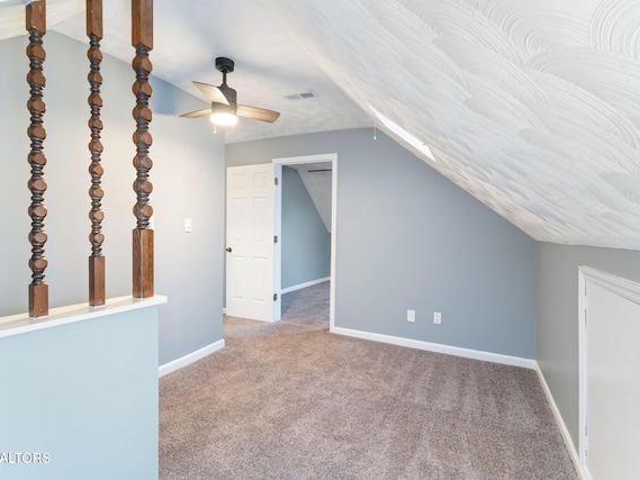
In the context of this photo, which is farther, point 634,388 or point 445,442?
point 445,442

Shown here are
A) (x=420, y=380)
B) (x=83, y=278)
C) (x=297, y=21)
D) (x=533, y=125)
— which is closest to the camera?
(x=533, y=125)

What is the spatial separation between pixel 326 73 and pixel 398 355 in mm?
2641

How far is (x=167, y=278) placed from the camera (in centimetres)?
290

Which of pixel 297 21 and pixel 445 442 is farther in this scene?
pixel 445 442

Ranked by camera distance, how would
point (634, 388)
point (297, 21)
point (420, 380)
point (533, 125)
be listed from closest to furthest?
1. point (533, 125)
2. point (634, 388)
3. point (297, 21)
4. point (420, 380)

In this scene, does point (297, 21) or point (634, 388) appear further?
point (297, 21)

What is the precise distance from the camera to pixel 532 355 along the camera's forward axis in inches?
127

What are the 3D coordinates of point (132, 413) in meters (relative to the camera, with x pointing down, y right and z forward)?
(0.75, -0.82, 1.46)

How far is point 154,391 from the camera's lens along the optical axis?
155cm

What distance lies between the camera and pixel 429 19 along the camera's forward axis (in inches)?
25.8

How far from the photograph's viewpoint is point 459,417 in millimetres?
2342

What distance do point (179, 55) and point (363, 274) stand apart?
275cm

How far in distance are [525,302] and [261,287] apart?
9.75 feet

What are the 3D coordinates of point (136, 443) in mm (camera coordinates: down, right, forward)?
(901, -813, 1489)

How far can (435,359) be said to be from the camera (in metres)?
3.37

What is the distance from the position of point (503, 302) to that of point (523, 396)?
915 millimetres

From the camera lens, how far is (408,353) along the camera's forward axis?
351 centimetres

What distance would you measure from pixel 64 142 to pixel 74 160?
12 centimetres

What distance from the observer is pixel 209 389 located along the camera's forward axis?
8.61ft

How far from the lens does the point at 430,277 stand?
3627 mm

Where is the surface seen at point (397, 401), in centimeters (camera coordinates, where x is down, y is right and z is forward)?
(119, 57, 254)

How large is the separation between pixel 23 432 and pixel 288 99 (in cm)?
295
